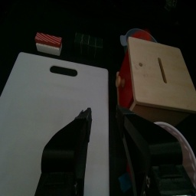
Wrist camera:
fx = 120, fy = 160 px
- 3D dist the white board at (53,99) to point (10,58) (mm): 169
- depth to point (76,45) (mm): 375
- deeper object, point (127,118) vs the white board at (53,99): white board at (53,99)
